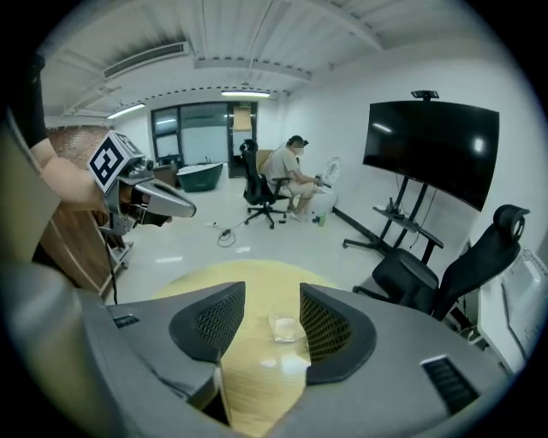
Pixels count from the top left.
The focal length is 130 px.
- distance camera to the point at [337, 198]: 3.09 m.
- 3D distance between the point at [310, 230] and the point at [360, 212]: 1.24 m.
- the point at [283, 221] distance from viewpoint: 2.72 m.
- distance camera to the point at [310, 230]: 2.49 m.
- depth of the point at [343, 204]: 2.92 m.
- excess range of the point at [298, 130] relative to the point at [360, 212]: 1.79 m.
